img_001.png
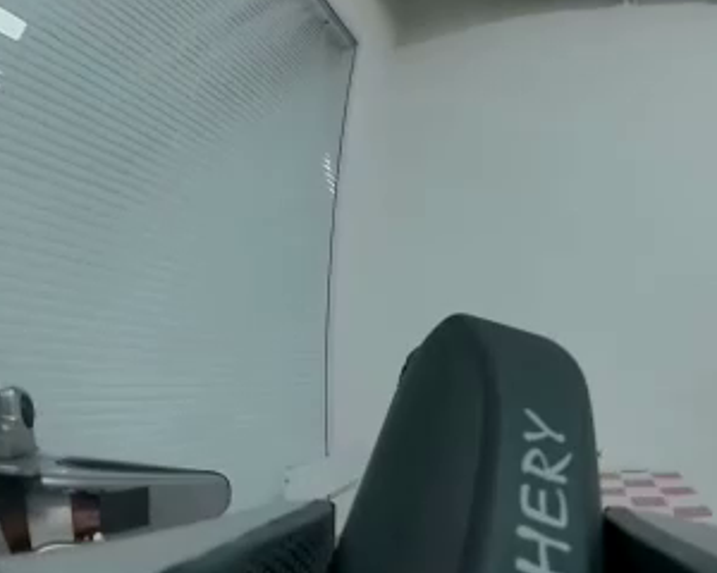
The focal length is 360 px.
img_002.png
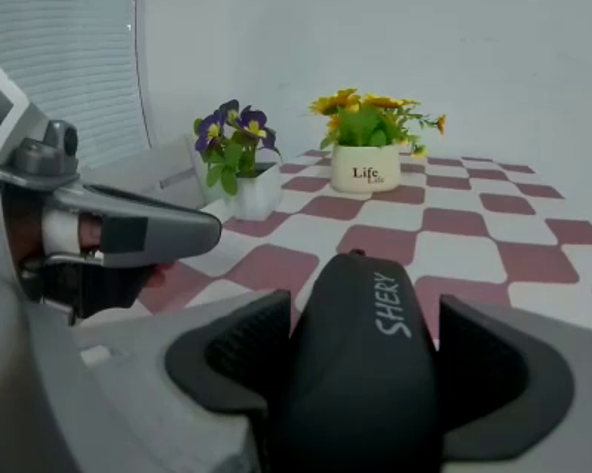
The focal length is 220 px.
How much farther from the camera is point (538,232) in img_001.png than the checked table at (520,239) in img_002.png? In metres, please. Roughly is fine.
0.91 m
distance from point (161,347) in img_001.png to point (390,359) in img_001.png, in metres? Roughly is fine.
0.78 m
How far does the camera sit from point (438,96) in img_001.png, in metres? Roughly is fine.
1.43 m
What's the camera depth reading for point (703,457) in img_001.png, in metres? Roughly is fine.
0.66 m
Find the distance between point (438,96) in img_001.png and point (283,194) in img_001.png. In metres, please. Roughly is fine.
0.85 m
